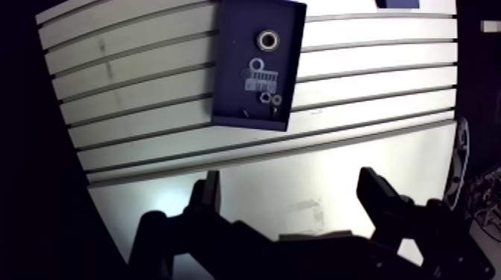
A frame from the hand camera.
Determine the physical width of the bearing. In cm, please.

Roughly 3.5cm.

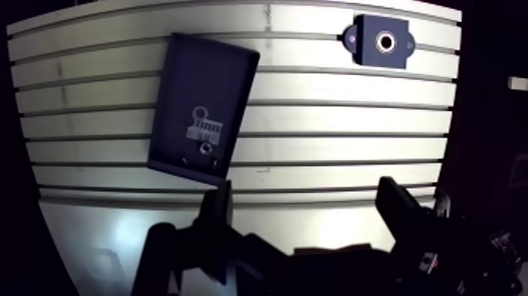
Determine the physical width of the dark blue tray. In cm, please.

Roughly 12.7cm.

